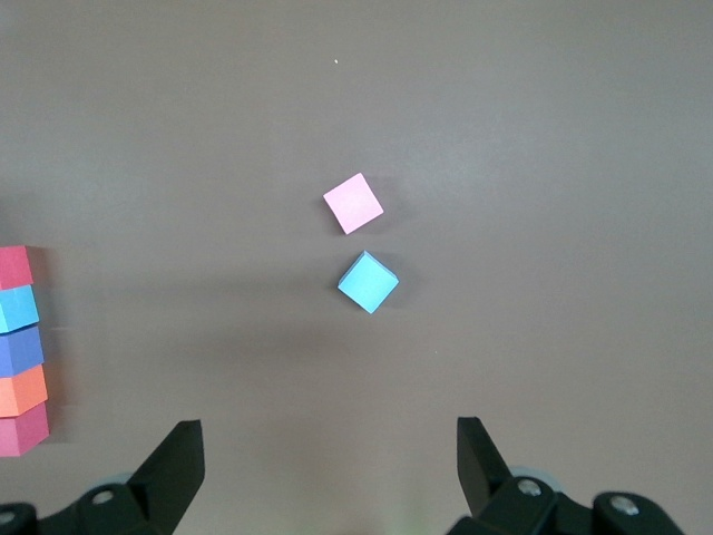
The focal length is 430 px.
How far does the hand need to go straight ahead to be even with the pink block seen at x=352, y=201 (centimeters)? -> 42.8 centimeters
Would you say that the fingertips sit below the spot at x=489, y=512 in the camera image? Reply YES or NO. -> NO
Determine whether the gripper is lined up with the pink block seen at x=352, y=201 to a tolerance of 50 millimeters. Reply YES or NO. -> NO
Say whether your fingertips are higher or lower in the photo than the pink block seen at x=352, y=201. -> lower
